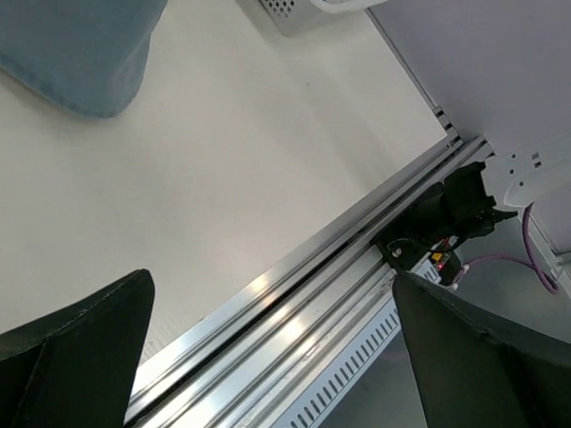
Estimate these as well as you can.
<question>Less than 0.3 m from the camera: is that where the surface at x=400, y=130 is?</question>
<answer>no</answer>
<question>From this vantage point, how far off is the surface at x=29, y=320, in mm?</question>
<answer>350 mm</answer>
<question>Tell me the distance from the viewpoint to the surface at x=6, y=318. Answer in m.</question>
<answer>0.343 m</answer>
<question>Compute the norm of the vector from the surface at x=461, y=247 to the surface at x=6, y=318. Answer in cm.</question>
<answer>62.5 cm</answer>
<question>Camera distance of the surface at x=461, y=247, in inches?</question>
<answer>26.6 in</answer>
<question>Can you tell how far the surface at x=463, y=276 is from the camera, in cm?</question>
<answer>64.7 cm</answer>
